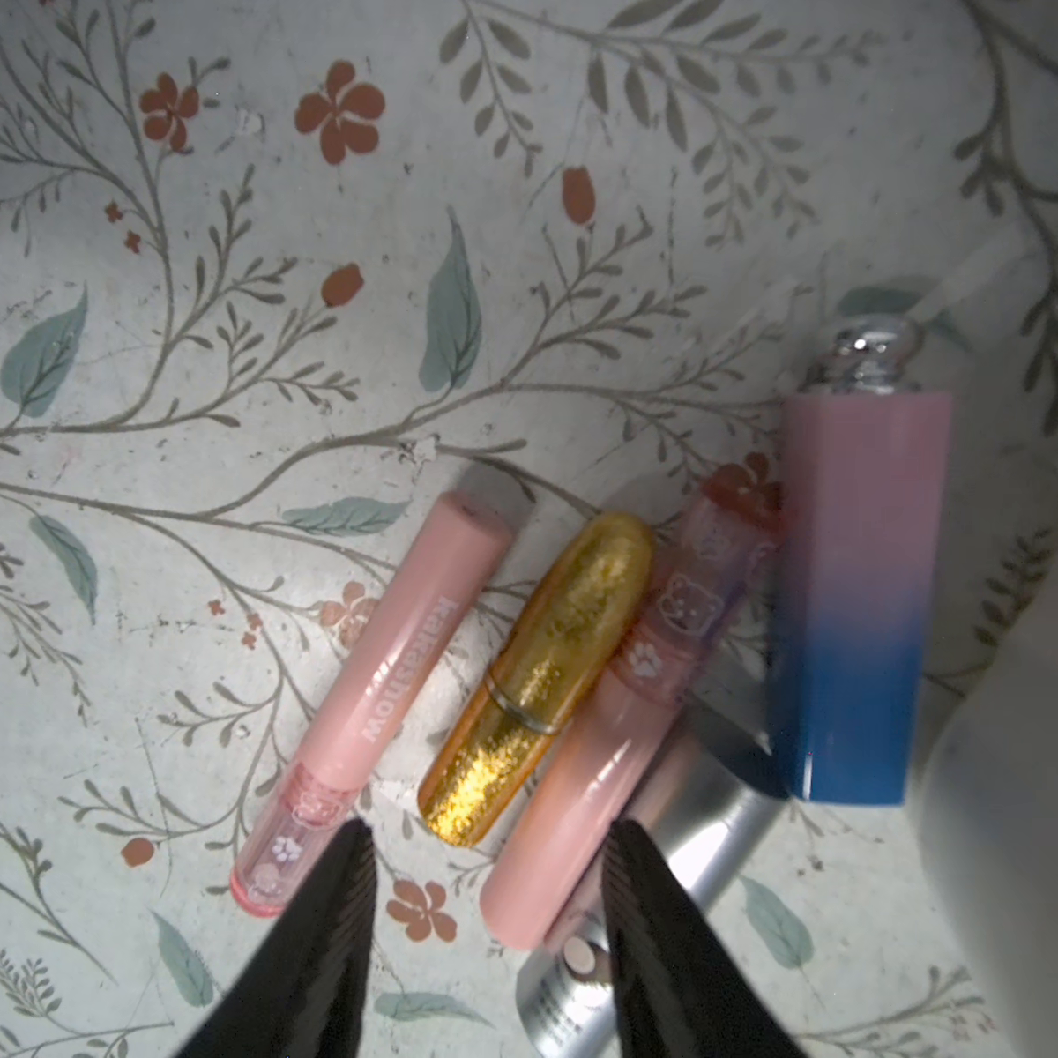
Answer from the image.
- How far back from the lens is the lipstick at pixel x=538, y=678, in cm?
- I'd say 12 centimeters.
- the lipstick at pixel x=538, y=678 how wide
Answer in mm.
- Just about 18 millimeters.
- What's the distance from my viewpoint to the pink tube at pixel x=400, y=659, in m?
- It's 0.12 meters away.
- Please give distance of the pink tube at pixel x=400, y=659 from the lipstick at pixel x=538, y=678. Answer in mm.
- They're about 29 millimeters apart.
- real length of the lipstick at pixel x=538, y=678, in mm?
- I'd guess 77 millimeters.
